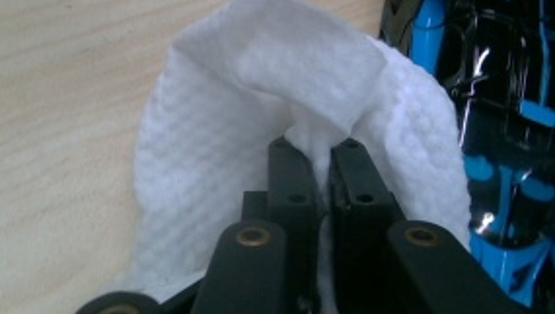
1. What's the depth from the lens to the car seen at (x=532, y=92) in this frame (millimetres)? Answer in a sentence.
Looking through the camera, the car seen at (x=532, y=92) is about 106 millimetres away.
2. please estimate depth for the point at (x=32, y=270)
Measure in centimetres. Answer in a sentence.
The estimated depth of the point at (x=32, y=270) from the camera is 9.4 centimetres.
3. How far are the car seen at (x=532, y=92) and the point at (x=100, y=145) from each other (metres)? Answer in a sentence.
The car seen at (x=532, y=92) and the point at (x=100, y=145) sit about 0.110 metres from each other.
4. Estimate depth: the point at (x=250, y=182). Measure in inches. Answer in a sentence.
From the lens, the point at (x=250, y=182) is about 3.6 inches away.
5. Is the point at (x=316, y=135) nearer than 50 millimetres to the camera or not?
No.
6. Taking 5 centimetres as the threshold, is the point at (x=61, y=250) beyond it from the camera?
Yes.
